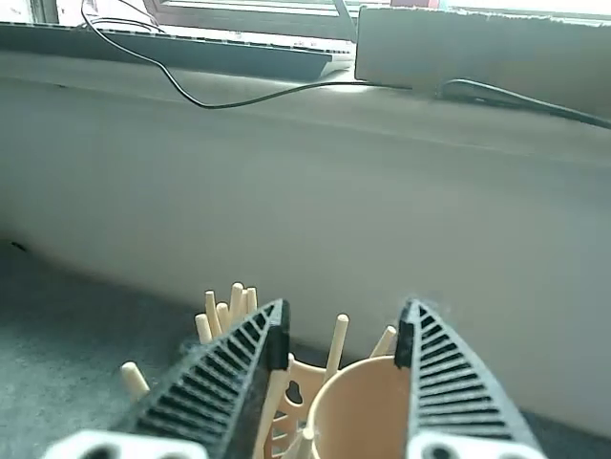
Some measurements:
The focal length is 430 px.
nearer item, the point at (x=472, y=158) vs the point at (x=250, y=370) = The point at (x=250, y=370).
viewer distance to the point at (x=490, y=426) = 3.2 in.
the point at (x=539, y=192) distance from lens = 12.7 in.
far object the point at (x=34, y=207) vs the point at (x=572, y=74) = The point at (x=34, y=207).
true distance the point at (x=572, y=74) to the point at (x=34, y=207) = 24.2 in.
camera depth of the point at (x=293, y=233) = 16.7 in.
